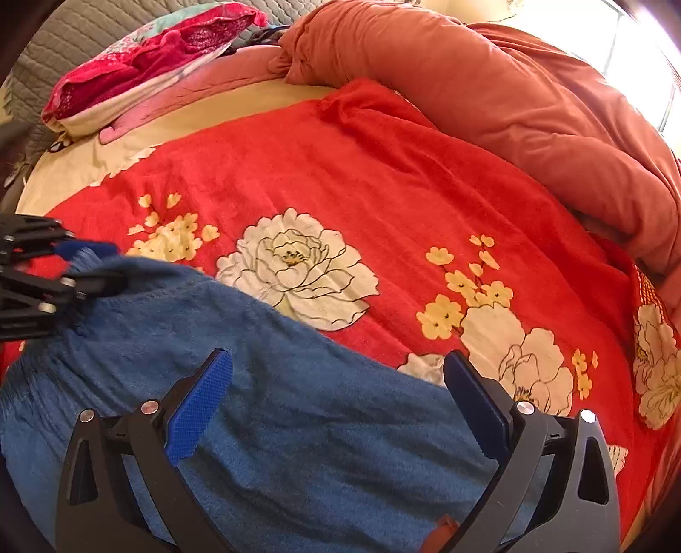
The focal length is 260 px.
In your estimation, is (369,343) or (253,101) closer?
(369,343)

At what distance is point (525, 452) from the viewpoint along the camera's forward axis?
1.67 inches

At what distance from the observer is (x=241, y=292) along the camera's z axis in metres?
0.157

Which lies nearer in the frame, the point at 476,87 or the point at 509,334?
the point at 509,334

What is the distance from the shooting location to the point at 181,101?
0.423m

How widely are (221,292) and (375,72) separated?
449 millimetres

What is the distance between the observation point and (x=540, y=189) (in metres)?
0.233

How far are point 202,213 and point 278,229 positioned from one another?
7.4 centimetres

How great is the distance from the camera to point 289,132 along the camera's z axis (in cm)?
30.1

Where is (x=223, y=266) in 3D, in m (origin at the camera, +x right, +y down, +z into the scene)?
(-0.084, -0.010, 0.179)

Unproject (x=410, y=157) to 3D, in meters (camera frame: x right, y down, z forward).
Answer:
(0.088, -0.148, 0.283)

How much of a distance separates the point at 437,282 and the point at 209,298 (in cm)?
16.2

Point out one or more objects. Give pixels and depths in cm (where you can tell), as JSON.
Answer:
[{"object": "pants", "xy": [298, 447], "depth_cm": 10.9}, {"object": "rolled orange duvet", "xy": [511, 106], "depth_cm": 23.0}, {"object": "grey quilted headboard", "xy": [64, 51]}]

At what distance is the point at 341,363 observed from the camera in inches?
5.35

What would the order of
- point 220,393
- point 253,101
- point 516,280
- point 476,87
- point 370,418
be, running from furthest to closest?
point 253,101, point 476,87, point 516,280, point 370,418, point 220,393

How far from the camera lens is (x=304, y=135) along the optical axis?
0.304 meters

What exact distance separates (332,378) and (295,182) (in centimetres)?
18.7

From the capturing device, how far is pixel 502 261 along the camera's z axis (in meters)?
0.215
